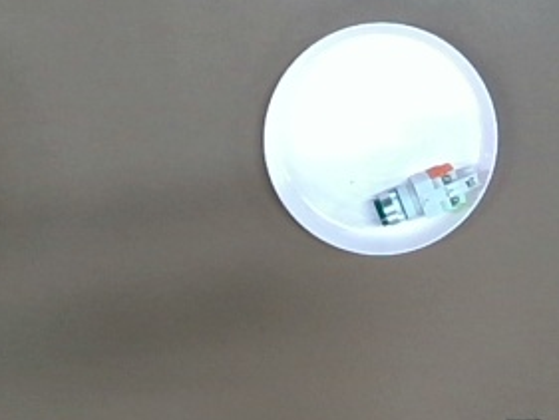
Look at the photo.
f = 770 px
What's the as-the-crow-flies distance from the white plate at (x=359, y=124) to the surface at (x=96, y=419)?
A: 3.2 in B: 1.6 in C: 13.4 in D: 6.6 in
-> C
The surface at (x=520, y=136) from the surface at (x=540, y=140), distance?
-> 0.7 in
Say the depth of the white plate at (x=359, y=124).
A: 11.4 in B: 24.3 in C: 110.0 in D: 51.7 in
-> B
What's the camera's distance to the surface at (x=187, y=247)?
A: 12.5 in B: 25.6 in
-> B
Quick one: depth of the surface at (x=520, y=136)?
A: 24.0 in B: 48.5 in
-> A
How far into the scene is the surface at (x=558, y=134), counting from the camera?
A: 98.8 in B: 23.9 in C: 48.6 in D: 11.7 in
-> B
